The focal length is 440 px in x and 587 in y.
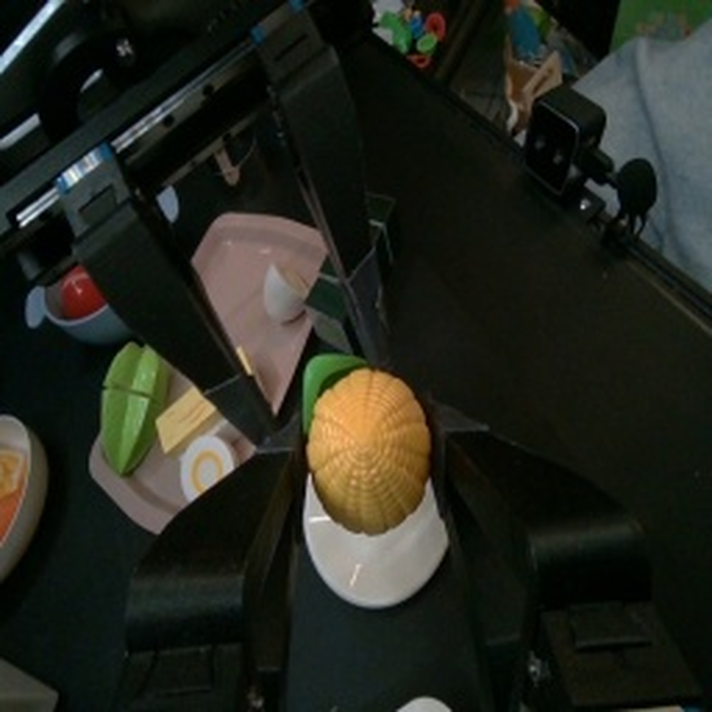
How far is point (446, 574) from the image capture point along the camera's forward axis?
0.25 m

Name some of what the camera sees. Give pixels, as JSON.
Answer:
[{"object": "cob", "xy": [371, 440]}]

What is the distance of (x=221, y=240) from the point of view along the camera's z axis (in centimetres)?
41.6

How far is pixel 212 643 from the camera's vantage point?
0.07 metres

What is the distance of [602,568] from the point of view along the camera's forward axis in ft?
0.24

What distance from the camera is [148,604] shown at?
2.73 inches

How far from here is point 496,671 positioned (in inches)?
3.91

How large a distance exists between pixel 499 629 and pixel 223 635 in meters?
0.07

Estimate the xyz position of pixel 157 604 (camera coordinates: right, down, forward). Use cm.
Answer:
(-3.2, 3.0, 6.9)

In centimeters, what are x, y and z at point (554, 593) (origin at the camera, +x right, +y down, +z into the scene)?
(3.3, 2.9, 7.2)

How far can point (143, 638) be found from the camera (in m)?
0.07

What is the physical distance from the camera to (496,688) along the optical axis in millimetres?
99
